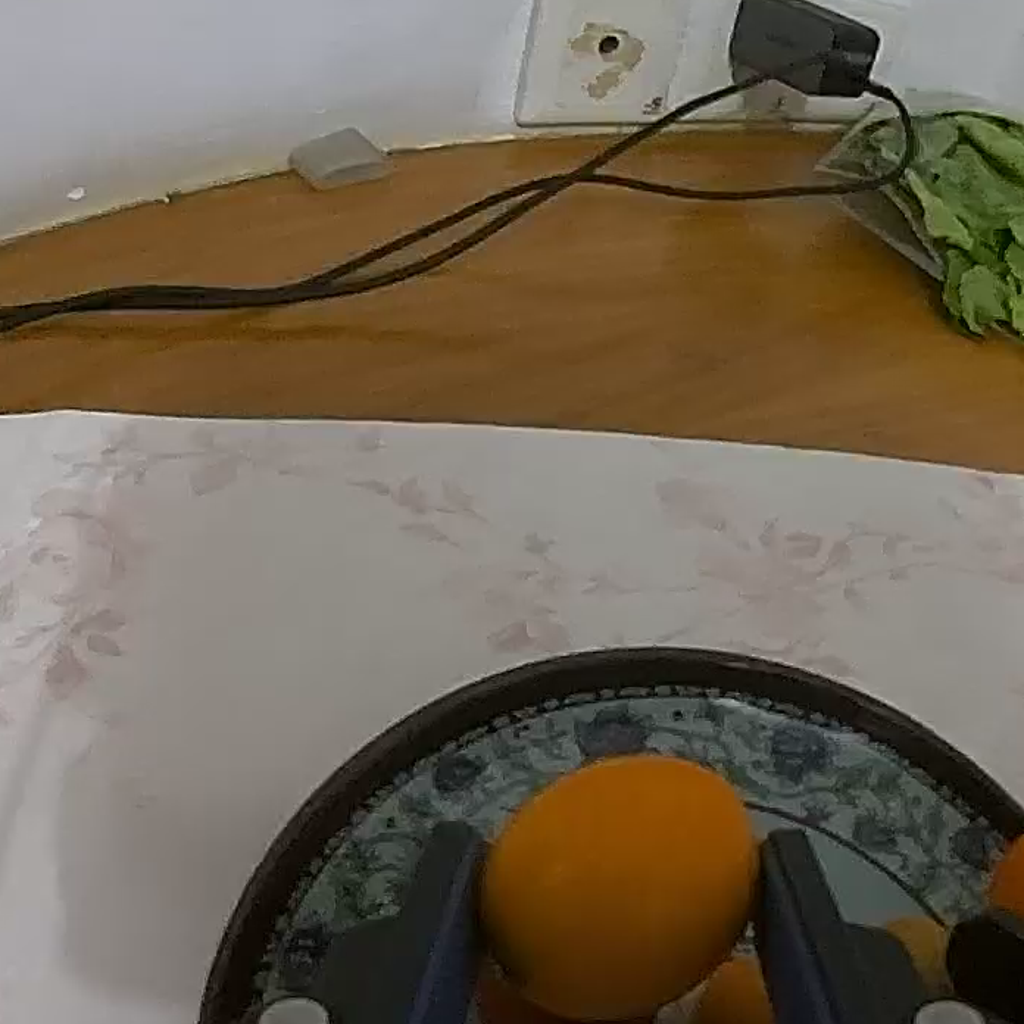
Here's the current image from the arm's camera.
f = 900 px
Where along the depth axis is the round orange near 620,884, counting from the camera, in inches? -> 4.0 inches
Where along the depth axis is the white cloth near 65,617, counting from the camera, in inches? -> 7.0 inches
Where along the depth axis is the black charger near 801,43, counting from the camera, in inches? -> 14.5 inches
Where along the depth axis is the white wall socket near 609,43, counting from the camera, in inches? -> 14.5 inches
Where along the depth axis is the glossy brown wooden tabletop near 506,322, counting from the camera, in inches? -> 11.3 inches
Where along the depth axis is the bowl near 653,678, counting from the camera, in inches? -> 7.2 inches
